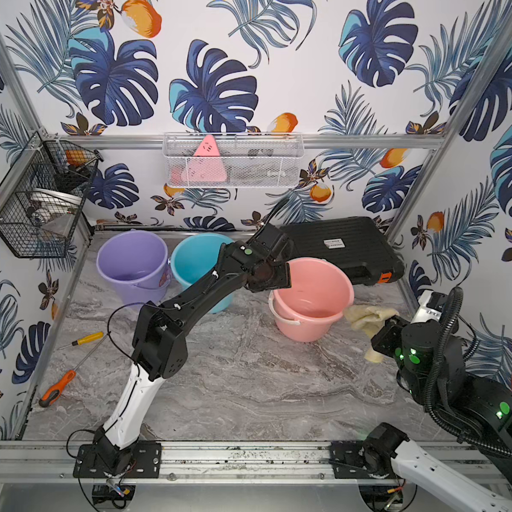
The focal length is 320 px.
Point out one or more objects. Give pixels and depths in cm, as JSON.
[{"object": "black wire basket", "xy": [35, 211], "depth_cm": 85.3}, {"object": "pink triangular item", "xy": [206, 164], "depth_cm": 93.7}, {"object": "orange handled screwdriver", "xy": [52, 395], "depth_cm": 83.6}, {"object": "black plastic tool case", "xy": [376, 243], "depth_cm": 111.5}, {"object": "aluminium base rail", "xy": [13, 463], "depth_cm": 77.4}, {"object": "purple plastic bucket", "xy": [136, 263], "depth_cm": 94.0}]
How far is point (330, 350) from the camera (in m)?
0.943
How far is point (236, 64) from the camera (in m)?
0.797
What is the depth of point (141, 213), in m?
1.245
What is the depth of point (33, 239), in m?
0.845
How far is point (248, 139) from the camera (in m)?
0.939
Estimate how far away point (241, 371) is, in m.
0.901
